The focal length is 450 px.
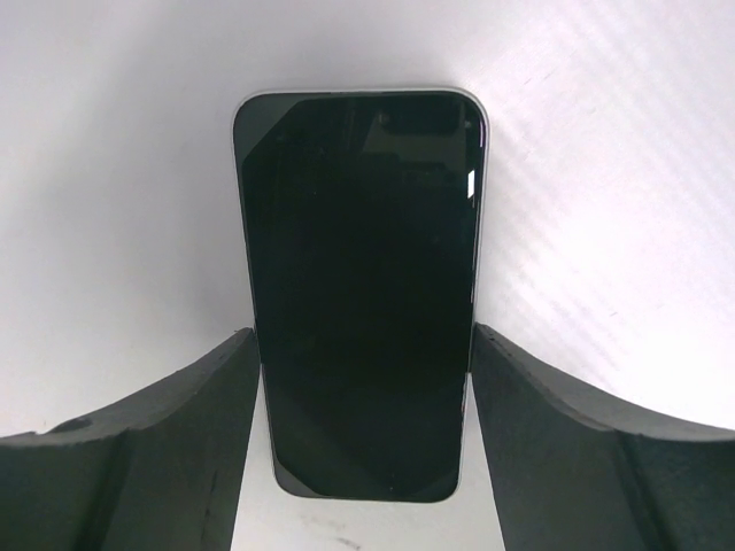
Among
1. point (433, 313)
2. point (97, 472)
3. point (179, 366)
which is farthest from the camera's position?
point (179, 366)

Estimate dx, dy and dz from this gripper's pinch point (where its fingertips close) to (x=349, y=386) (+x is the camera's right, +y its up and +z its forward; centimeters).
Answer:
(-0.5, -1.8, 0.2)

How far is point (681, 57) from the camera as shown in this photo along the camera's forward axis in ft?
0.41

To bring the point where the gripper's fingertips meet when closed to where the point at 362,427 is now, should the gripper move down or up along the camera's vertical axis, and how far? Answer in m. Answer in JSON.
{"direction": "down", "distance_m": 0.034}

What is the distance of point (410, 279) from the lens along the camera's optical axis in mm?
137

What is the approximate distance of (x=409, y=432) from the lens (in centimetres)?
15.6

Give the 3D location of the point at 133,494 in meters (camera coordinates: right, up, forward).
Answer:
(-0.035, -0.031, 0.066)

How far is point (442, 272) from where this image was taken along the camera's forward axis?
0.444 ft

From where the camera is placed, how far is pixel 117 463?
6.2 cm

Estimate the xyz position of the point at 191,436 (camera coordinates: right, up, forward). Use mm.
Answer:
(-35, -30, 87)

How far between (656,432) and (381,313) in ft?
0.29

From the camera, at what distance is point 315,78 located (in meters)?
0.13

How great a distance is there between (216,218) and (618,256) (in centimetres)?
13.1

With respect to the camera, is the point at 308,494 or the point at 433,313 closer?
the point at 433,313

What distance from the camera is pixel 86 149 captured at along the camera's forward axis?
0.447ft

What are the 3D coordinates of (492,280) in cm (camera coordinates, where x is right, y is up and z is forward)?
(4.1, 0.0, 14.9)

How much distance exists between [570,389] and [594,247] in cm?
7.2

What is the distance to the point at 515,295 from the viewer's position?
0.15 metres

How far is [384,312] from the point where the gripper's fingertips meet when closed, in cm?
1.3

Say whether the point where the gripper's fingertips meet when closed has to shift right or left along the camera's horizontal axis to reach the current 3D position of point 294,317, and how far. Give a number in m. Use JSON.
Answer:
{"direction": "left", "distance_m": 0.022}

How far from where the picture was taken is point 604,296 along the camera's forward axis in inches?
5.93

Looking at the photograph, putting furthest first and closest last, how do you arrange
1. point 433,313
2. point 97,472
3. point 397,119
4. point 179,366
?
point 179,366 > point 433,313 > point 397,119 > point 97,472

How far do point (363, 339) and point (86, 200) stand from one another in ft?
0.33

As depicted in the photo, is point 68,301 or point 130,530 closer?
point 130,530

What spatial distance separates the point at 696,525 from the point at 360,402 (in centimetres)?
11.1

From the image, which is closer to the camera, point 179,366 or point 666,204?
point 666,204

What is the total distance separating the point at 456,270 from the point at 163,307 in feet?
0.33
